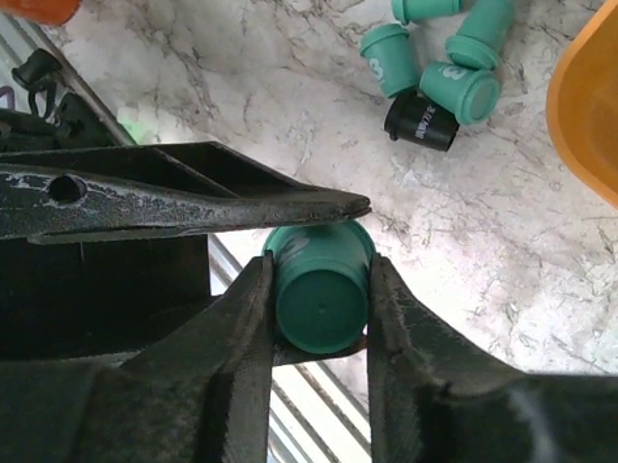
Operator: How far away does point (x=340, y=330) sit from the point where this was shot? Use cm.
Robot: 13 centimetres
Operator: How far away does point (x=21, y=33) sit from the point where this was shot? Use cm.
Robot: 60 centimetres
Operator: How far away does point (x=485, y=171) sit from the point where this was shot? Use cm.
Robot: 33 centimetres
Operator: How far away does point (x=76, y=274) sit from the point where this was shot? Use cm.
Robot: 17 centimetres
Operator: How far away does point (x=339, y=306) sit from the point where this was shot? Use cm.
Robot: 13 centimetres
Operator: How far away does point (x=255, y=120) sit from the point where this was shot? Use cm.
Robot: 43 centimetres
